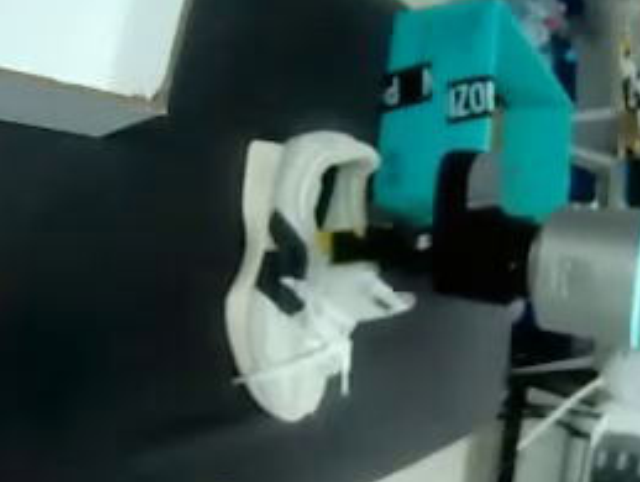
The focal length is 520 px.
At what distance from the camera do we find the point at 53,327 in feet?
1.20

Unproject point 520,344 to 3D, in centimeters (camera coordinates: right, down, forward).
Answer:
(115.5, 59.8, 282.9)

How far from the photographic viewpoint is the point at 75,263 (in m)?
0.38

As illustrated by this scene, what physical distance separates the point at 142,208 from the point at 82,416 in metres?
0.18

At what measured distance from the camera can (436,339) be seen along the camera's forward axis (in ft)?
2.75

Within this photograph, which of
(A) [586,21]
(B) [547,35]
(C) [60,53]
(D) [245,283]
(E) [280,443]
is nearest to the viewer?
(C) [60,53]

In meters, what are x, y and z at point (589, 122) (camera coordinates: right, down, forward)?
(1.575, -0.759, 2.788)

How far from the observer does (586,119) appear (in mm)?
2743

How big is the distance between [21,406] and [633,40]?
3.43 metres

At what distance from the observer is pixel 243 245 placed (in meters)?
0.52

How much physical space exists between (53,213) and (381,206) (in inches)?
16.95

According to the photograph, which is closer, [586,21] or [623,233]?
[623,233]

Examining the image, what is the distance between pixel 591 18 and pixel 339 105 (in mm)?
3270

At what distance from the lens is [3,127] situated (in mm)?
327

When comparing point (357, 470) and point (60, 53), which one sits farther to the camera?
point (357, 470)

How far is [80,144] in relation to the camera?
0.38 meters

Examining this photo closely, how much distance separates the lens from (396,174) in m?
0.66

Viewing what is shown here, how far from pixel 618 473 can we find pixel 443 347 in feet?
7.69

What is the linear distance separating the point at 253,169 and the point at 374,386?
359 mm

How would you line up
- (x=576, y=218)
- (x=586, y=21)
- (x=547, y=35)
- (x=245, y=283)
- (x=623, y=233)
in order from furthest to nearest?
(x=586, y=21), (x=547, y=35), (x=245, y=283), (x=576, y=218), (x=623, y=233)

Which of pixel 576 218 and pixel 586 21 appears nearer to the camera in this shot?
pixel 576 218

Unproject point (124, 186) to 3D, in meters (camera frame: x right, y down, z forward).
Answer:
(-0.164, -0.048, 0.414)

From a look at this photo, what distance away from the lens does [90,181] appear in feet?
1.27
